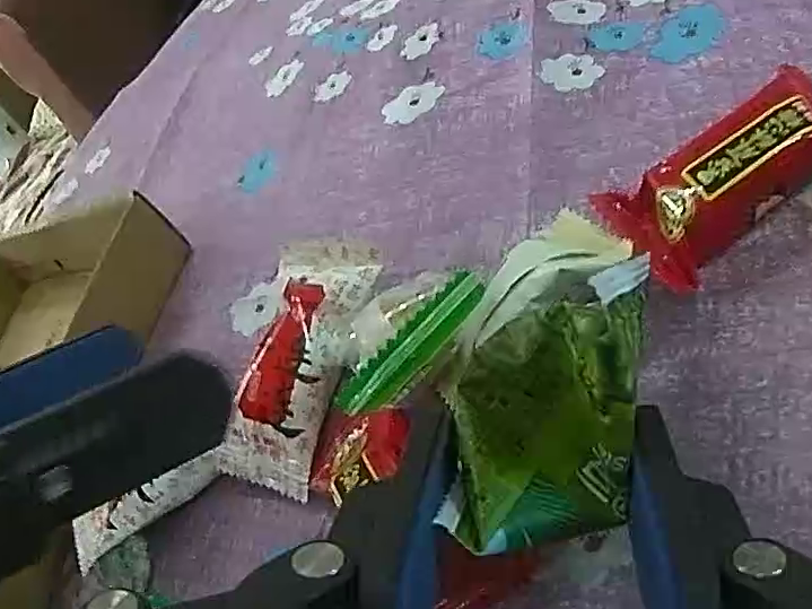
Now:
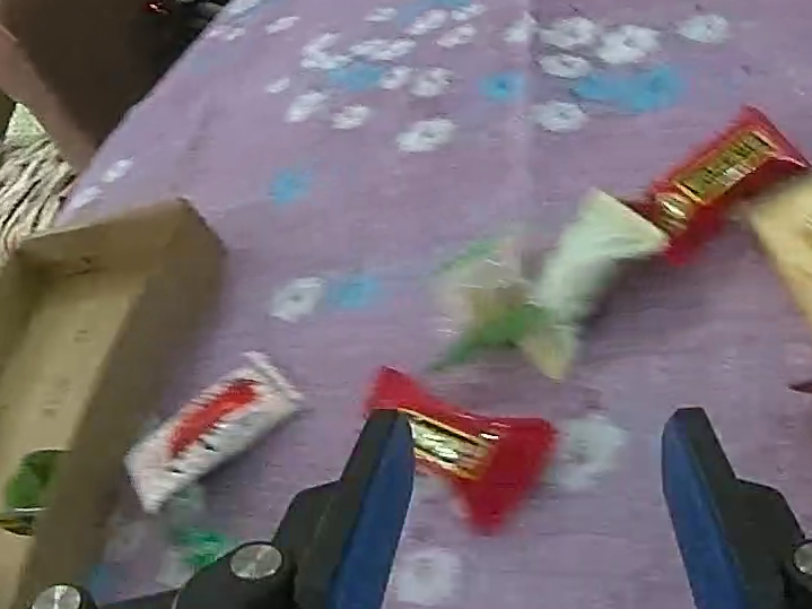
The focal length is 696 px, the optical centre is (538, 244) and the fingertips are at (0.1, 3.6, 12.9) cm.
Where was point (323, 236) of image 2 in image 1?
[292, 229]
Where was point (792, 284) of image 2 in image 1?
out of view
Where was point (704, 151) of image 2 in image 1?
[723, 128]
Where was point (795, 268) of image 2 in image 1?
out of view
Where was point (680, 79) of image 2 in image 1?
[721, 20]
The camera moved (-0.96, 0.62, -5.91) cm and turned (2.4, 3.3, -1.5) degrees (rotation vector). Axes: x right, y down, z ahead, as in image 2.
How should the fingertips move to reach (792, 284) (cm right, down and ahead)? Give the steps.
In image 1: out of view, so can't triangulate
Depth ≈ 18.8 cm
Right of the camera ≈ 7.2 cm
Down from the camera ≈ 1.1 cm
Offset = (right, down, depth) − fingertips = (7.2, 1.1, 18.8) − (0.1, 3.6, 12.9) = (7.1, -2.5, 5.9) cm
Would closing now pinch that exact spot? no
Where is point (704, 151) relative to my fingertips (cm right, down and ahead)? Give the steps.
In image 1: (723, 128)
Lens distortion: too large to triangulate
Depth ≈ 22.2 cm
Right of the camera = (x − centre x) × depth ÷ focal length = (704 − 538) × 22.2 ÷ 696 = 5.3 cm
Down from the camera = (y − centre y) × depth ÷ focal length = (151 − 244) × 22.2 ÷ 696 = -3.0 cm
Offset = (right, down, depth) − fingertips = (5.3, -3.0, 22.2) − (0.1, 3.6, 12.9) = (5.2, -6.6, 9.3) cm
Would closing now pinch that exact spot? no
